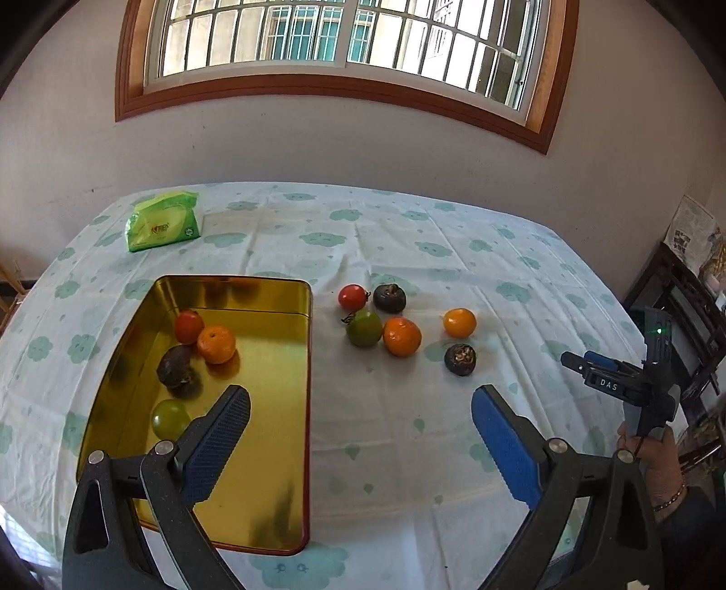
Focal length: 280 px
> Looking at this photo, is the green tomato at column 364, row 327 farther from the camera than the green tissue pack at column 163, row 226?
nope
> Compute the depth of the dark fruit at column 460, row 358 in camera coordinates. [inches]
10.5
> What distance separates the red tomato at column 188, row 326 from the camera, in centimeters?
23.4
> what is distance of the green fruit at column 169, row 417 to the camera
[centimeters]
16.3
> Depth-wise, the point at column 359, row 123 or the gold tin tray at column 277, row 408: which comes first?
gold tin tray at column 277, row 408
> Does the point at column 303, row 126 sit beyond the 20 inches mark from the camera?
yep
